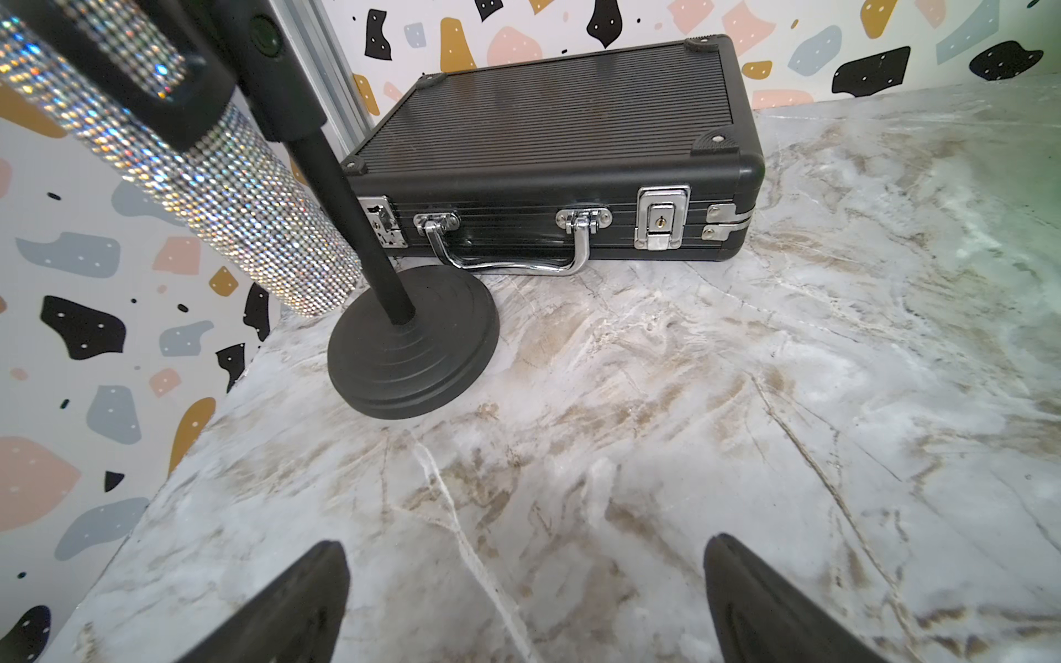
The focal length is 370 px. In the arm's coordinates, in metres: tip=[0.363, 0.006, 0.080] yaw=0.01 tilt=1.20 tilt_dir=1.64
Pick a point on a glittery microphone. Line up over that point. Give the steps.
Glittery microphone: at (229, 196)
Spot straight below the gripper: (552, 603)
Offset right in the picture ≈ -0.087 m
Offset up in the picture ≈ 0.088 m
Picture right, in the arm's axes = (cos(yaw), sin(yaw)) = (cos(0.01), sin(0.01)) = (1.000, 0.010)
Picture up, in the arm's axes = (-sin(yaw), cos(yaw)) = (-0.010, 1.000)
Move = offset right * picture right + offset up * picture up = -0.087 * (1.000, 0.010) + 0.088 * (-0.010, 1.000) = (-0.088, 0.087) m
Target = tip + move = (0.363, 0.006) + (-0.088, 0.087) = (0.275, 0.093) m
Length of the move = sqrt((-0.088)^2 + 0.087^2) = 0.124 m
Already lined up (within 0.02 m)? 0.124 >= 0.02, so no
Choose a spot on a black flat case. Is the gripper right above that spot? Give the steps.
Black flat case: at (552, 131)
Spot straight below the gripper: (552, 603)
Offset right in the picture ≈ 0.021 m
Offset up in the picture ≈ 0.248 m
Picture right, in the arm's axes = (cos(yaw), sin(yaw)) = (cos(0.01), sin(0.01)) = (1.000, 0.010)
Picture up, in the arm's axes = (-sin(yaw), cos(yaw)) = (-0.010, 1.000)
Move = offset right * picture right + offset up * picture up = 0.021 * (1.000, 0.010) + 0.248 * (-0.010, 1.000) = (0.019, 0.248) m
Target = tip + move = (0.363, 0.006) + (0.019, 0.248) = (0.382, 0.254) m
Length of the move = sqrt(0.019^2 + 0.248^2) = 0.249 m
Lined up (within 0.02 m)? 0.249 >= 0.02, so no
